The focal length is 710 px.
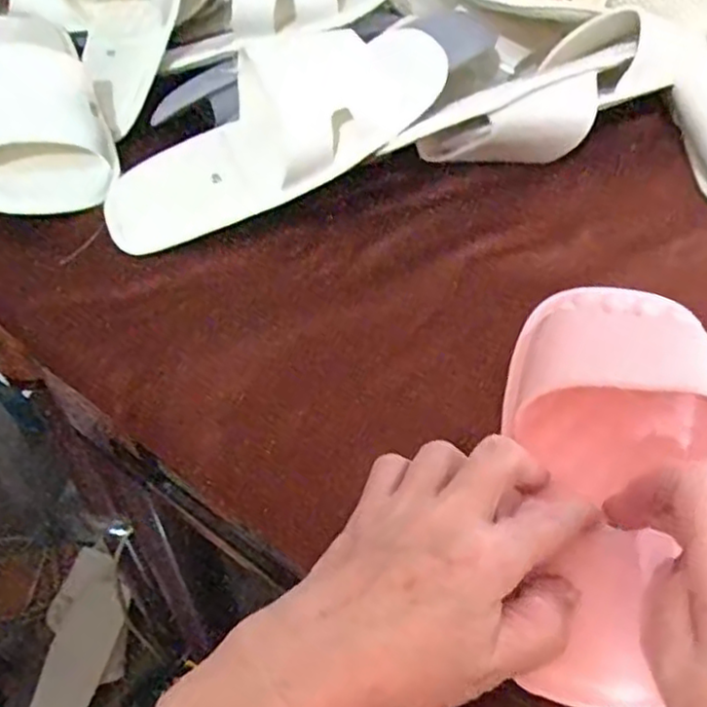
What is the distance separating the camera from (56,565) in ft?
3.823

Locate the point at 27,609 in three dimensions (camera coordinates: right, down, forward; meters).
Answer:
(-0.533, 0.418, 1.156)

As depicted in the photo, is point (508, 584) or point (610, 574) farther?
point (610, 574)

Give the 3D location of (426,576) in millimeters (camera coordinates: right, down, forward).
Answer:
(26, 80, 253)

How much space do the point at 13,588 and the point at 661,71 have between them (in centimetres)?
115.0

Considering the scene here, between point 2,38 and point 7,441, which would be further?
point 7,441

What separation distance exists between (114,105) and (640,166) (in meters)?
0.440

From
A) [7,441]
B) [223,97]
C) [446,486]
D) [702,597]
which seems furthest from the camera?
[7,441]

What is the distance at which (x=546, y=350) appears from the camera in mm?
368

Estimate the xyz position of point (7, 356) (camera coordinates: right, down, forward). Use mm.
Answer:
(-289, 3, 591)

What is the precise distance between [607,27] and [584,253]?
6.98 inches

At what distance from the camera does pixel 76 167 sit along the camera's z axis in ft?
1.810

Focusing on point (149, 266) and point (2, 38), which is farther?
point (2, 38)

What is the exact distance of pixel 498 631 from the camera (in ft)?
0.838

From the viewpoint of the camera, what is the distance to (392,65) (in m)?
0.512

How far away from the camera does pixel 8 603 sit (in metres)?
1.138

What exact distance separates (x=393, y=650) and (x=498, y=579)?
0.150 feet

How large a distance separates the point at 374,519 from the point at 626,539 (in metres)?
0.110

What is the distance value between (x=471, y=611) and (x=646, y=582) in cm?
8.8

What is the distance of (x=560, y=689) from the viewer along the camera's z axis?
0.263m

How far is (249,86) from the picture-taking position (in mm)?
509

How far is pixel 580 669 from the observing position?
268 mm

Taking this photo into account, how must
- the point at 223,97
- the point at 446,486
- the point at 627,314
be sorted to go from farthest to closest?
the point at 223,97, the point at 627,314, the point at 446,486
